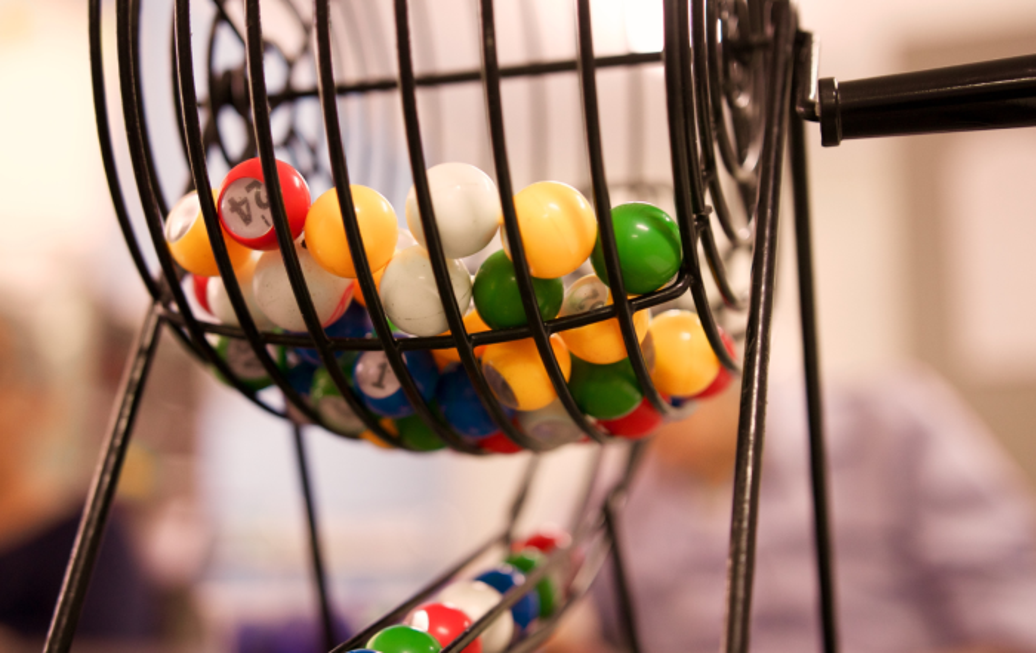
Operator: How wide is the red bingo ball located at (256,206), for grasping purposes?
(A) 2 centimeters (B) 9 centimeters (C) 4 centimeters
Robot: A
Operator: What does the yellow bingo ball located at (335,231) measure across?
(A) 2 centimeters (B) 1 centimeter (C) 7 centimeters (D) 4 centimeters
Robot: A
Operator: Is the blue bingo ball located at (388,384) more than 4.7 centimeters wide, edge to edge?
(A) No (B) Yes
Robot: A
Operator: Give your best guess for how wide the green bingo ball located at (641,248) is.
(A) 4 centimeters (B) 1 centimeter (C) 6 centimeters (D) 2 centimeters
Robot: D
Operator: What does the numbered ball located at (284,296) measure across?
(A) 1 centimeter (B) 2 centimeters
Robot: B
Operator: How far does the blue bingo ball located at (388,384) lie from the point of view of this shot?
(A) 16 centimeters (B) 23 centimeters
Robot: B
